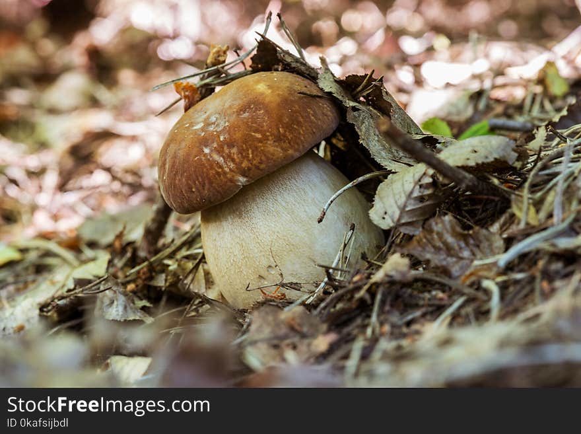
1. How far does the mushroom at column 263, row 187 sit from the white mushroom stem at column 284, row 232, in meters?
0.024
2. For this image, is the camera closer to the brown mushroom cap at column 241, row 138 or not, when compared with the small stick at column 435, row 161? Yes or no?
No
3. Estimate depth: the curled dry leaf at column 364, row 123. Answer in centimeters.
35.8
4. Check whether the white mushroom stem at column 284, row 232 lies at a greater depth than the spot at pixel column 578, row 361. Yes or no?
Yes
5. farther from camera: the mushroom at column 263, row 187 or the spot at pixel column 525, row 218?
mushroom at column 263, row 187
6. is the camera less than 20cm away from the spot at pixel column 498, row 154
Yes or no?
No
